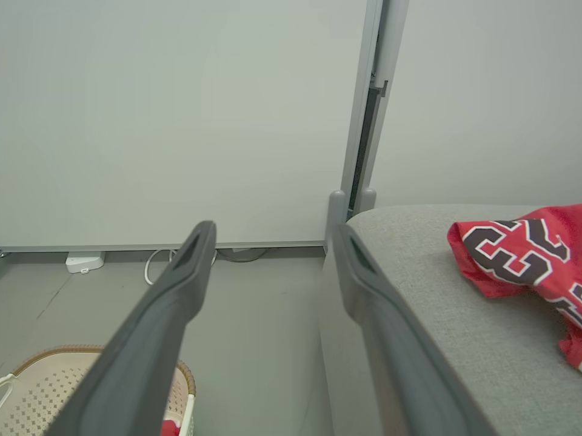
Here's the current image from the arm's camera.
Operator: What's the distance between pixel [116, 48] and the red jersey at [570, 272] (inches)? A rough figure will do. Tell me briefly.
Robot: The distance is about 29 in.
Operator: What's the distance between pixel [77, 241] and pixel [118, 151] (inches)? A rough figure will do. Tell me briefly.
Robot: The distance is about 12 in.
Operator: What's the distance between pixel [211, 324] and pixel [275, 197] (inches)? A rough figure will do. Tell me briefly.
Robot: The distance is about 13 in.
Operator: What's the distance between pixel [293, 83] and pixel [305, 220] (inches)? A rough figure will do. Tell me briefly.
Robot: The distance is about 14 in.
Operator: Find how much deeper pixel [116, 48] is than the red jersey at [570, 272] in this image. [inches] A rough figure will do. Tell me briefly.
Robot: by 11 in
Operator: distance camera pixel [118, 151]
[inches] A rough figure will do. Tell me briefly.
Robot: 26 in, roughly.
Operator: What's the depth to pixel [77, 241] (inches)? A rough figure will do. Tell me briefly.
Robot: Approximately 30 in.
